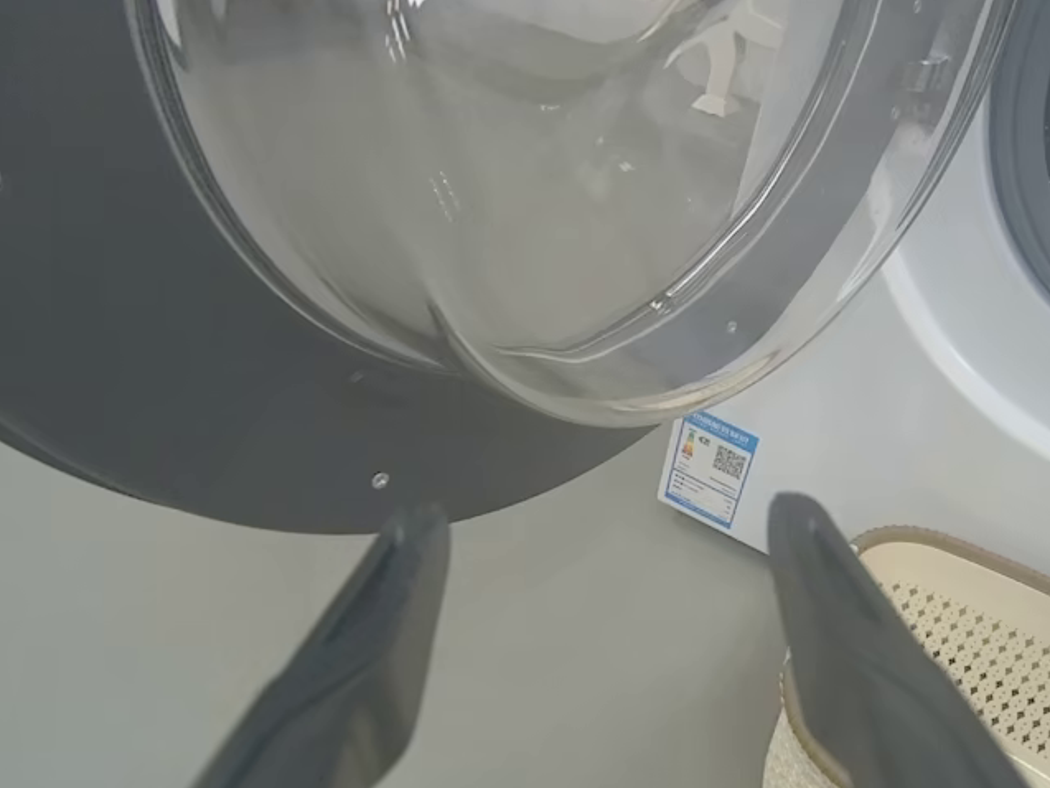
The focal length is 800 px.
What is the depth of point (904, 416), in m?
0.545
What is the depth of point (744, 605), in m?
0.655
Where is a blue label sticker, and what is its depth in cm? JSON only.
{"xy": [711, 467], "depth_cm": 65.6}
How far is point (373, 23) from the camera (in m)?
0.210
